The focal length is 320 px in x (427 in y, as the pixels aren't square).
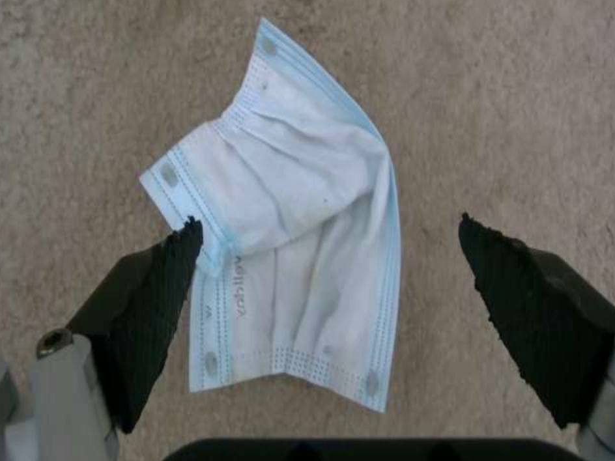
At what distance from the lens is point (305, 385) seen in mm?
151

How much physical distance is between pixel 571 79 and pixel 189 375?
0.266 m

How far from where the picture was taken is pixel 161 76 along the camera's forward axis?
14.7 centimetres

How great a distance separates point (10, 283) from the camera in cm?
12.8

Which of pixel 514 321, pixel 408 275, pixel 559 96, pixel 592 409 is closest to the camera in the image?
pixel 592 409

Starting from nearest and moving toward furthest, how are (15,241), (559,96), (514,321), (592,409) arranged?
(592,409) → (514,321) → (15,241) → (559,96)

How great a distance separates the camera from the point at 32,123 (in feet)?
0.441

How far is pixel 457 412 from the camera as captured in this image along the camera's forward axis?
169 millimetres

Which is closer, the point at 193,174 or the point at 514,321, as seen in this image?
the point at 514,321

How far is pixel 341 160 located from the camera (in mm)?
150

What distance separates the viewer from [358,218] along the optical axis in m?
0.152

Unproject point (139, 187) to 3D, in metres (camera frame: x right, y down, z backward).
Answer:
(-0.075, -0.014, -0.142)

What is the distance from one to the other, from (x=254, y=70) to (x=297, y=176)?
1.78 inches

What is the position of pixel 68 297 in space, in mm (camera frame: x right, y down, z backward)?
(-100, 21, -132)

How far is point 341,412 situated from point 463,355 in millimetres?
73

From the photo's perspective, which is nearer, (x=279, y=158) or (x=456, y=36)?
(x=279, y=158)

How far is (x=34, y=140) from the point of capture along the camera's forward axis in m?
0.134

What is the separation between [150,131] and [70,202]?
0.040 metres

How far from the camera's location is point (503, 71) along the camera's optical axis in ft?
0.649

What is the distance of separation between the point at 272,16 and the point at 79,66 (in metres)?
0.091

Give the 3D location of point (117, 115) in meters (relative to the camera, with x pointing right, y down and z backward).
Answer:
(-0.085, -0.038, -0.141)

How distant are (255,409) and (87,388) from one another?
9.3 centimetres

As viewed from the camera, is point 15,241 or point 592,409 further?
point 15,241
